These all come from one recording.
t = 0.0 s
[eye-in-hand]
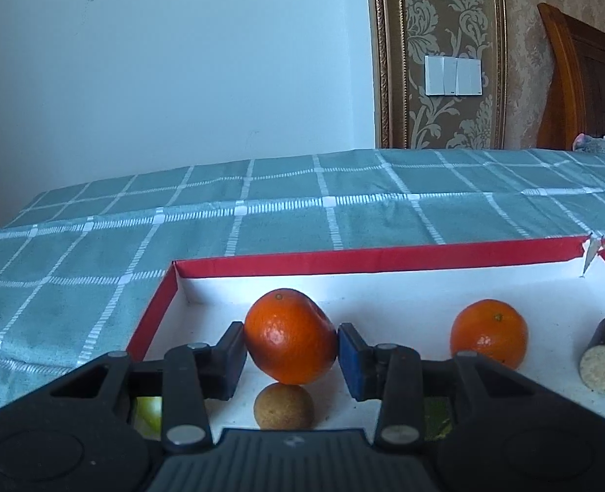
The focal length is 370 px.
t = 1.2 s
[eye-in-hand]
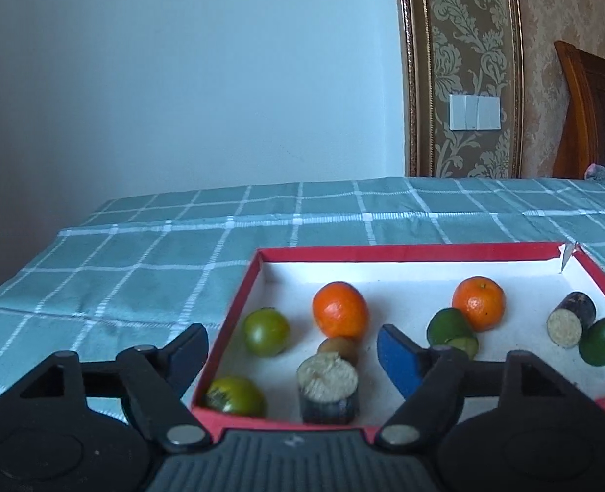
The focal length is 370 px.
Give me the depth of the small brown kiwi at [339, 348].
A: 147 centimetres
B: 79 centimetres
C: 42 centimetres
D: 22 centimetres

D

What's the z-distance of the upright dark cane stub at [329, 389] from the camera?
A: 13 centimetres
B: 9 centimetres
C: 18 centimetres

C

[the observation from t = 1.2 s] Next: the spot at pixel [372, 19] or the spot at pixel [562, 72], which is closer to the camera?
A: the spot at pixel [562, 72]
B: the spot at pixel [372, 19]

B

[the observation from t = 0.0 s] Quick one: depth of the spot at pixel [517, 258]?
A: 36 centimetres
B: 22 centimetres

B

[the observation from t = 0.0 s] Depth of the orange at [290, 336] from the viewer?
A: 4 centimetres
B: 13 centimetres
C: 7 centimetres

B

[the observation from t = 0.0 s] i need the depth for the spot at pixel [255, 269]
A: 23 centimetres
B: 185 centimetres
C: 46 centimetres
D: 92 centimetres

A

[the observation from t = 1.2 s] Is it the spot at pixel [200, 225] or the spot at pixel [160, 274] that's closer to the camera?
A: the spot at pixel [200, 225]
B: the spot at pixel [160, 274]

B

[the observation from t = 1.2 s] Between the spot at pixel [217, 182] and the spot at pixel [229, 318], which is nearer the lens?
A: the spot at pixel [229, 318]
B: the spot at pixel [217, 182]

A

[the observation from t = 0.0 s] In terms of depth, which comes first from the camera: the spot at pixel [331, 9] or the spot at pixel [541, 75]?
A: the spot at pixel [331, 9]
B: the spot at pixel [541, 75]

A

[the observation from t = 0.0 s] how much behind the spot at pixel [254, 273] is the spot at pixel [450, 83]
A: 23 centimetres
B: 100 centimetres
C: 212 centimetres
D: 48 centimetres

D

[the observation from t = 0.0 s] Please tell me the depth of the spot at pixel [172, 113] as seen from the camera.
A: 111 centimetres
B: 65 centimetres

B

